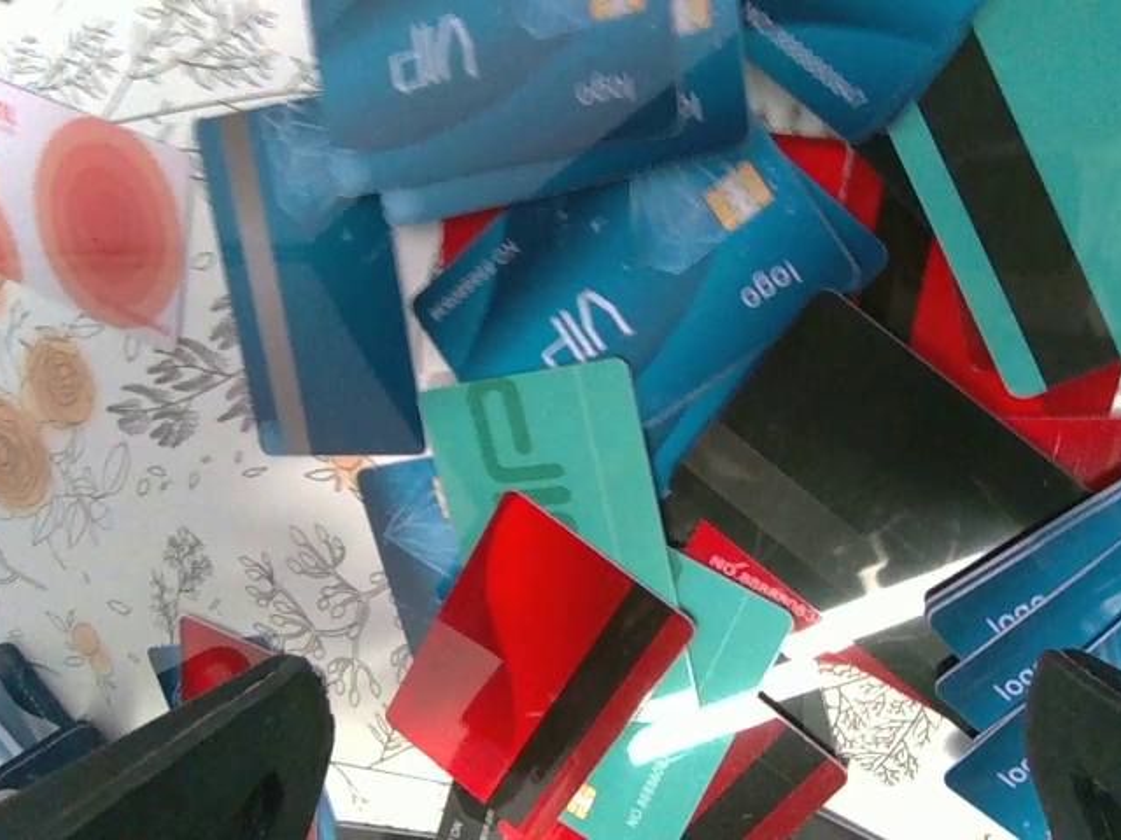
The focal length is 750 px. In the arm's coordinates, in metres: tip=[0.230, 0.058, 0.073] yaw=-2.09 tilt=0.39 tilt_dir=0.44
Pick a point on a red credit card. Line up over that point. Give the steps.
Red credit card: pixel (554, 643)
Going straight down, the gripper lands at: (788, 523)
Error right in the image ~ -0.056 m
Error up in the image ~ -0.035 m
Image right, in the arm's axes = (cos(yaw), sin(yaw)) = (cos(-2.09), sin(-2.09)) = (-0.496, -0.868)
Image up, in the arm's axes = (-sin(yaw), cos(yaw)) = (0.868, -0.496)
Move = error right * image right + error up * image up = -0.056 * (-0.496, -0.868) + (-0.035) * (0.868, -0.496) = (-0.003, 0.066) m
Goal = tip + move = (0.230, 0.058) + (-0.003, 0.066) = (0.227, 0.124) m
Distance to move = sqrt((-0.003)**2 + 0.066**2) = 0.066 m
Already lined up (within 0.02 m)? 0.066 >= 0.02, so no
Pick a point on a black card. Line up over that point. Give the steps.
Black card: pixel (853, 471)
Going straight down, the gripper lands at: (788, 523)
Error right in the image ~ 0.013 m
Error up in the image ~ 0.012 m
Image right, in the arm's axes = (cos(yaw), sin(yaw)) = (cos(-2.09), sin(-2.09)) = (-0.496, -0.868)
Image up, in the arm's axes = (-sin(yaw), cos(yaw)) = (0.868, -0.496)
Move = error right * image right + error up * image up = 0.013 * (-0.496, -0.868) + 0.012 * (0.868, -0.496) = (0.004, -0.017) m
Goal = tip + move = (0.230, 0.058) + (0.004, -0.017) = (0.234, 0.041) m
Distance to move = sqrt(0.004**2 + (-0.017)**2) = 0.017 m
Already lined up (within 0.02 m)? 0.017 < 0.02, so yes
